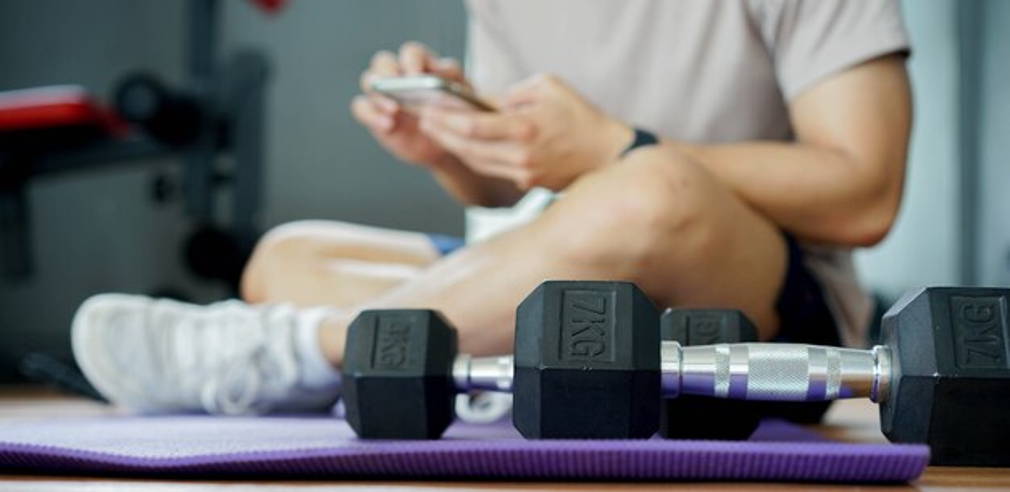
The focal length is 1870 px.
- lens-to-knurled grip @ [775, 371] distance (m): 1.15
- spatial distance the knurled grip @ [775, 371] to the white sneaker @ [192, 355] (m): 0.62
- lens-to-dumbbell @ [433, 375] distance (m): 1.21
